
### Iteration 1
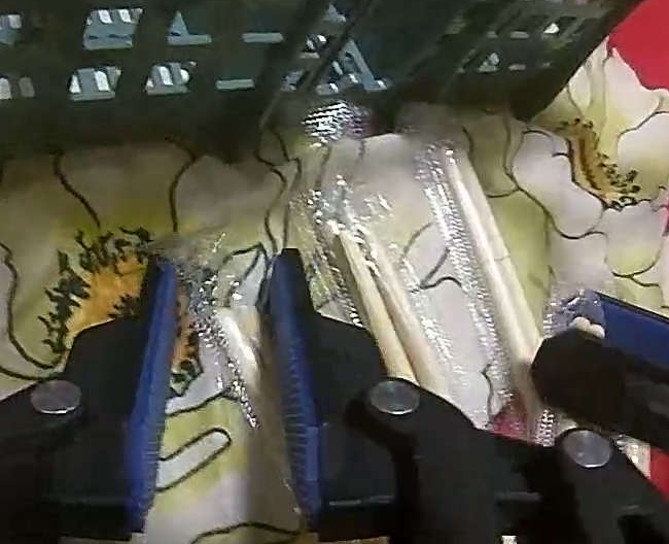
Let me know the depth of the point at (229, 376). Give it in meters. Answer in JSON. {"result_m": 0.112}
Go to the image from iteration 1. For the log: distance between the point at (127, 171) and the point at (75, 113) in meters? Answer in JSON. {"result_m": 0.018}
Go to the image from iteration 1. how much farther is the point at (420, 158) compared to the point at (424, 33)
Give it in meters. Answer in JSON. {"result_m": 0.022}

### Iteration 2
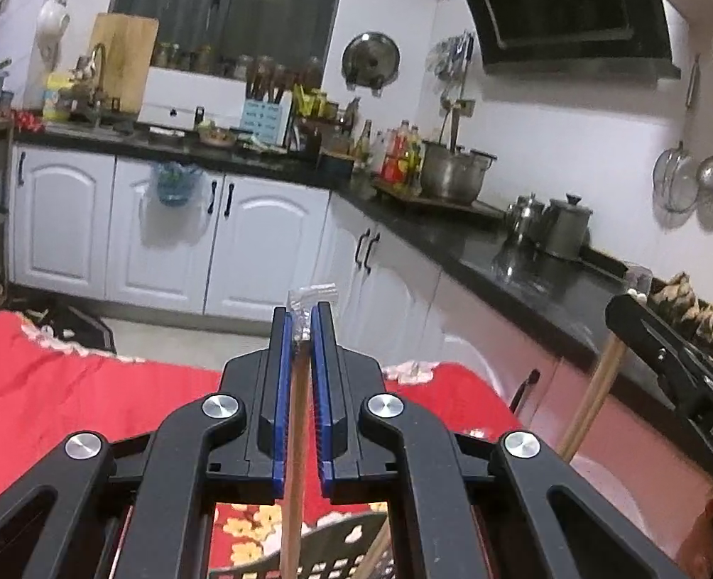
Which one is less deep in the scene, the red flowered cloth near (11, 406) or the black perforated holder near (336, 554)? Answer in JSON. {"result": "black perforated holder"}
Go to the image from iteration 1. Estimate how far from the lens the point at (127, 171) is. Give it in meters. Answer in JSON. {"result_m": 0.116}
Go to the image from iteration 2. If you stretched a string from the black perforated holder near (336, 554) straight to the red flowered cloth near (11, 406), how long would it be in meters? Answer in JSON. {"result_m": 0.383}

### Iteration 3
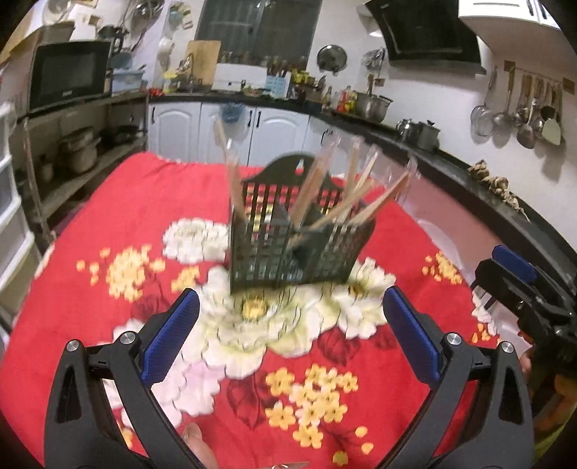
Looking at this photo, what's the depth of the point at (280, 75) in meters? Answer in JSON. {"result_m": 1.747}
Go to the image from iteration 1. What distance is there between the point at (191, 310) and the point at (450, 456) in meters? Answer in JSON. {"result_m": 0.057}
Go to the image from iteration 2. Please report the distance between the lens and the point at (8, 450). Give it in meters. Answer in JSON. {"result_m": 0.310}
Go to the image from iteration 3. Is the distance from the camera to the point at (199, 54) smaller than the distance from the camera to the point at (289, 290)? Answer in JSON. {"result": false}
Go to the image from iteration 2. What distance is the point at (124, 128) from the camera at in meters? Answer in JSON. {"result_m": 1.592}
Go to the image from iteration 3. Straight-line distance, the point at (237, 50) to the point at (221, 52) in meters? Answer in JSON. {"result_m": 0.169}
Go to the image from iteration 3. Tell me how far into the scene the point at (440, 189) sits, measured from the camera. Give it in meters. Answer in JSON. {"result_m": 0.488}
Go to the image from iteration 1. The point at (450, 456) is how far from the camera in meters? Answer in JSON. {"result_m": 0.078}
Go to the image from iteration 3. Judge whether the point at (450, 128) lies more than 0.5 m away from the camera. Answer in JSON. {"result": true}
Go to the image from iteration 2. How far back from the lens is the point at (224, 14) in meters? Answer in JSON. {"result_m": 1.795}
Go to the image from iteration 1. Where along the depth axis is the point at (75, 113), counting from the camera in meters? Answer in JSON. {"result_m": 0.101}
